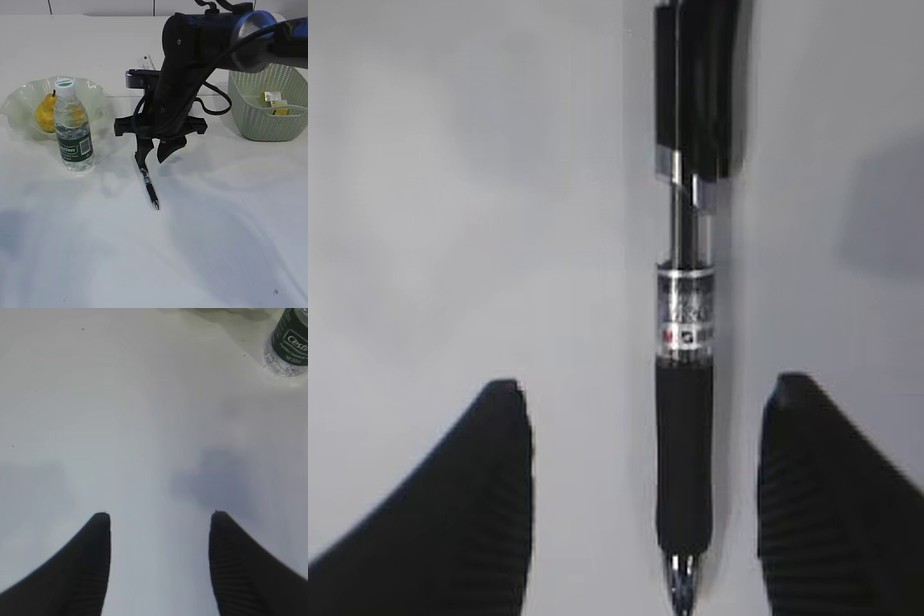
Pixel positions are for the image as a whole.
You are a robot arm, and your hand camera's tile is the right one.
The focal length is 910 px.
From the wrist camera view, is the black pen at [686, 269] on the gripper's left side? Return a boolean.

false

Along the gripper's pointing direction, how far is the fingertip plane from the black pen at [686, 269]?

2.1 inches

